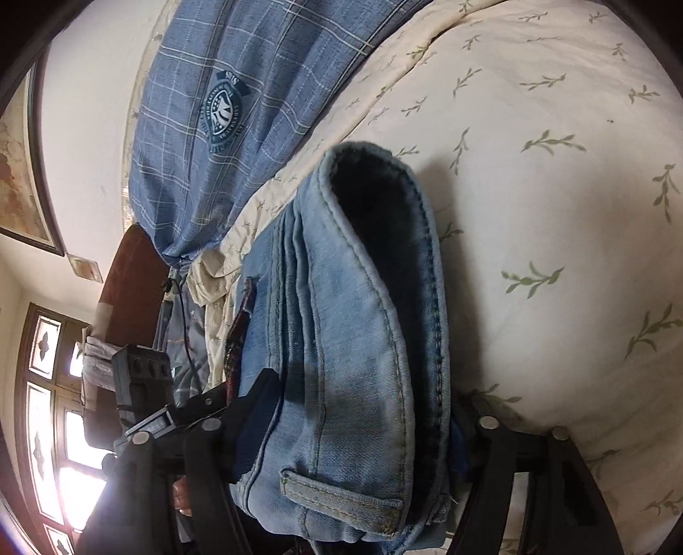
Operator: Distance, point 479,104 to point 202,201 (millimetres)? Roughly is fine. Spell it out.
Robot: five hundred thirty-five millimetres
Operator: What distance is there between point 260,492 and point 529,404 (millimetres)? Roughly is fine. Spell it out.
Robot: one hundred twenty-four millimetres
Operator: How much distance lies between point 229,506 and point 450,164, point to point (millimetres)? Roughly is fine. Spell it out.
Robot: one hundred sixty-two millimetres
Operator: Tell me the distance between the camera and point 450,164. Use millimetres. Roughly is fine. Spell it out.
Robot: one hundred fifteen millimetres
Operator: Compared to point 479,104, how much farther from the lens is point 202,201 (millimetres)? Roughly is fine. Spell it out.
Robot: three hundred sixty-nine millimetres
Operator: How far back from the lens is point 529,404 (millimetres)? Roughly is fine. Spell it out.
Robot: sixty-nine millimetres
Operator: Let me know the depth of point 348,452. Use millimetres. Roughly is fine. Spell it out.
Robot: eighty-one millimetres
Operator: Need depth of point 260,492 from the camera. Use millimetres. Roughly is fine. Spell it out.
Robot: ninety-nine millimetres
